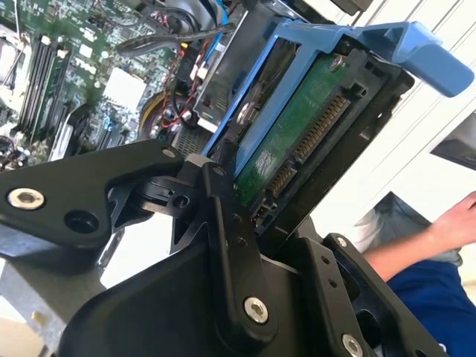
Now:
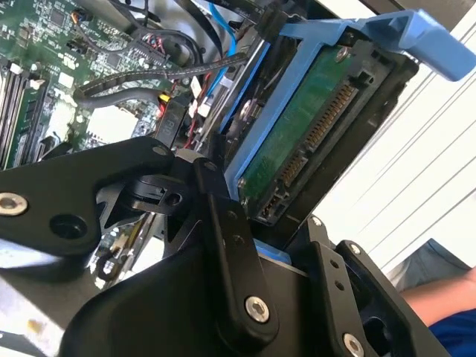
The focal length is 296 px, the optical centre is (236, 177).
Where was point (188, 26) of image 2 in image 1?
[187, 5]
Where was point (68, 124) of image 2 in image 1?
[87, 89]
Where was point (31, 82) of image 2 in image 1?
[58, 51]
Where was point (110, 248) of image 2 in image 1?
hidden
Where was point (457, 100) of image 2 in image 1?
hidden
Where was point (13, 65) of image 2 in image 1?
[44, 37]
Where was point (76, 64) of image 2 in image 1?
[94, 37]
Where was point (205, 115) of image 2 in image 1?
[203, 77]
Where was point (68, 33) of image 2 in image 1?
[88, 10]
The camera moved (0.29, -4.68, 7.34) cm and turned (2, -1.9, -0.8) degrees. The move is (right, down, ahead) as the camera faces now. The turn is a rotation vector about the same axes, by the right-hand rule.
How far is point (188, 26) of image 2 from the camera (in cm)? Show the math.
Same point in image 1: (187, 5)
Lens distortion: small
Without the rotation = (187, 5) rotated by (-2, 1.9, 0.8) degrees = (200, 19)
Disparity in x = 200 - 188 = 12 px
Pixels from centre = 200 - 236 = -36 px
Depth = (focal length × move right - pixels from centre × move ahead) / disparity = (296 × 0.29 - (-36) × 7.34) / 12 = (85.84 - (-264.24)) / 12 = 350.08 / 12 = 29.2 cm
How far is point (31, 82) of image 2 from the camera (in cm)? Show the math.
Same point in image 1: (58, 51)
Lens distortion: small
Without the rotation = (58, 51) rotated by (-2, 1.9, 0.8) degrees = (75, 63)
Disparity in x = 75 - 31 = 44 px
Pixels from centre = 75 - 236 = -161 px
Depth = (focal length × move right - pixels from centre × move ahead) / disparity = (296 × 0.29 - (-161) × 7.34) / 44 = (85.84 - (-1181.74)) / 44 = 1267.58 / 44 = 28.8 cm
